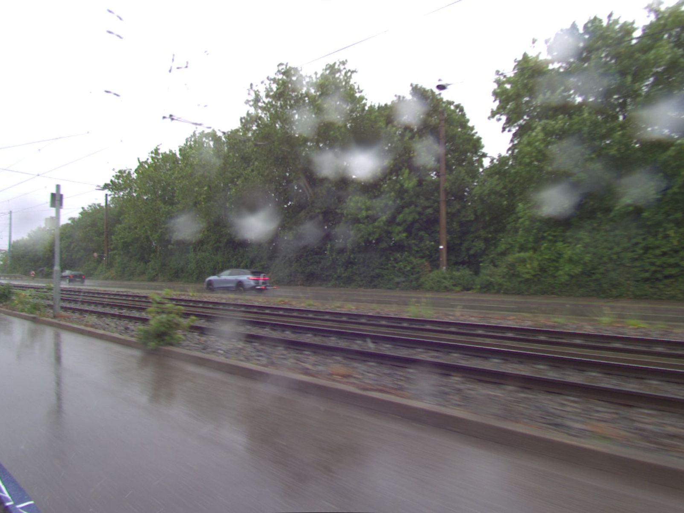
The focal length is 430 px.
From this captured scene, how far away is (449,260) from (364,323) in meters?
21.0

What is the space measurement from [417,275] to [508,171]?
30.6 ft

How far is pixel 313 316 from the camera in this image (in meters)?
13.3

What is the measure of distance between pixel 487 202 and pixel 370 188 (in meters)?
8.71

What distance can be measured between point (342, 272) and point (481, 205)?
1081 centimetres

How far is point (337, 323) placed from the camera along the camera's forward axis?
428 inches

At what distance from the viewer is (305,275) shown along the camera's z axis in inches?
1350

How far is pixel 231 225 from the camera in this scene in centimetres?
3932

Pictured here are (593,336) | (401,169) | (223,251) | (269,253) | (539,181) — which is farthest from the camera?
(223,251)

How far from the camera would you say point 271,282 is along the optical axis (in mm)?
25571

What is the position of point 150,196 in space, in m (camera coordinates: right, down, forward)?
(-21.50, -6.47, 47.10)

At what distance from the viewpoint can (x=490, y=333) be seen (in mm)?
9949

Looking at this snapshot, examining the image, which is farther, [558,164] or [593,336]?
[558,164]

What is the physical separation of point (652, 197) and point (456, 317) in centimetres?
1493

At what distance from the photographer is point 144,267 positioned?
167ft

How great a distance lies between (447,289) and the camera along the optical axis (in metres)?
27.4

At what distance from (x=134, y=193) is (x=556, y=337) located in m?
47.8

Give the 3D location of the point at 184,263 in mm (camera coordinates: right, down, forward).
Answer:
(-16889, 746, 45108)

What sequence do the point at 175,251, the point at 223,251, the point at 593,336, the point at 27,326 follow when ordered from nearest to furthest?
the point at 593,336, the point at 27,326, the point at 223,251, the point at 175,251

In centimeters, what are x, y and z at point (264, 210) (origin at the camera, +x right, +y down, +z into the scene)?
(-625, -362, 3418)

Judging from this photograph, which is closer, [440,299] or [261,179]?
[440,299]

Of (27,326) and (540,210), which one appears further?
(540,210)

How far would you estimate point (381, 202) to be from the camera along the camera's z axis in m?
29.9
